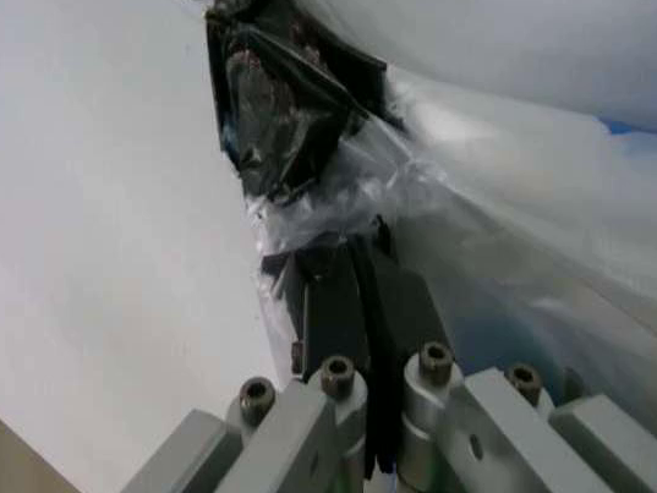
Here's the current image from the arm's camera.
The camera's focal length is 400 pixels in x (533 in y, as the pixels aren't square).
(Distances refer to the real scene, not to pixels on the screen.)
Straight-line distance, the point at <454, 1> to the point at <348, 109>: 1.8 in.
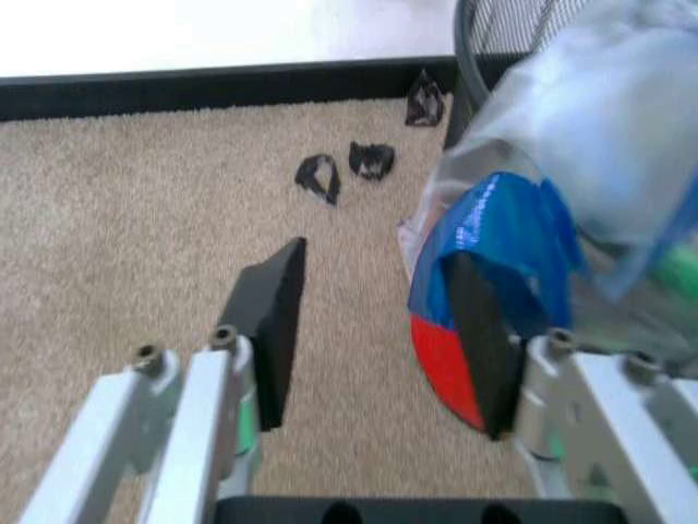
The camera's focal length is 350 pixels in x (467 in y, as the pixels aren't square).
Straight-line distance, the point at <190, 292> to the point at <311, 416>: 7.0 in.
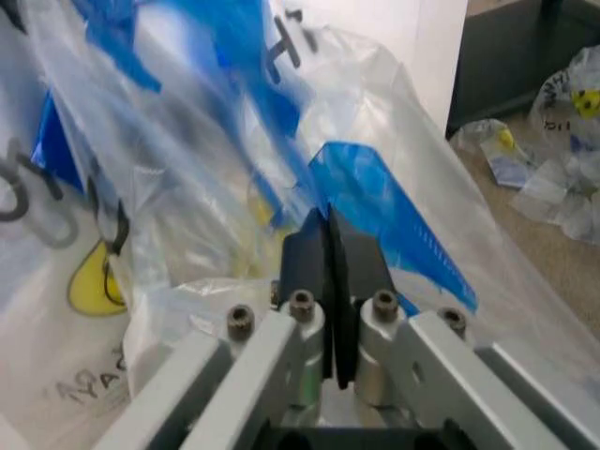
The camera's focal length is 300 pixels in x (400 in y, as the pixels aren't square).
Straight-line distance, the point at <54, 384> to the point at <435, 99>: 23.3 in.
